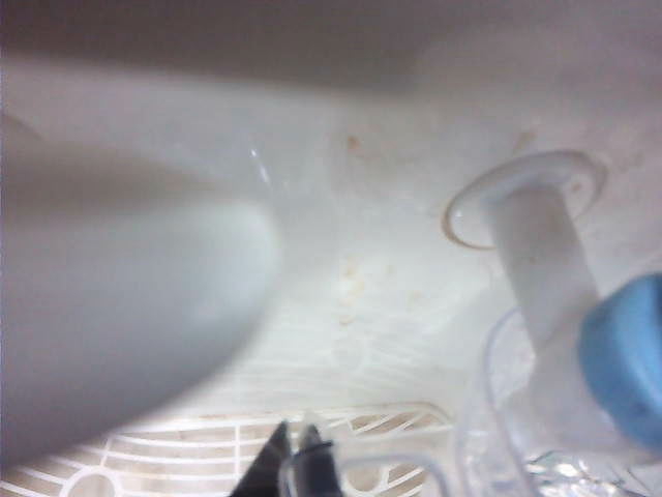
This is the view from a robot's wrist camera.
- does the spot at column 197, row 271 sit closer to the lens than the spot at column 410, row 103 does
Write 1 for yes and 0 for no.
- 0
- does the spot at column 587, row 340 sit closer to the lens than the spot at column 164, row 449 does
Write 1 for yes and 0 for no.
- 1
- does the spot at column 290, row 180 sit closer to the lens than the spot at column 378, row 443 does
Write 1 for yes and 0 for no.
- 1
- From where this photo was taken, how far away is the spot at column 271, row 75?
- approximately 6.8 centimeters
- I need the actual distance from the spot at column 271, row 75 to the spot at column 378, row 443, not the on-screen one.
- approximately 21.2 centimeters
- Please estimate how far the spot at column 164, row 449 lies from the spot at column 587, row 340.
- approximately 20.3 centimeters
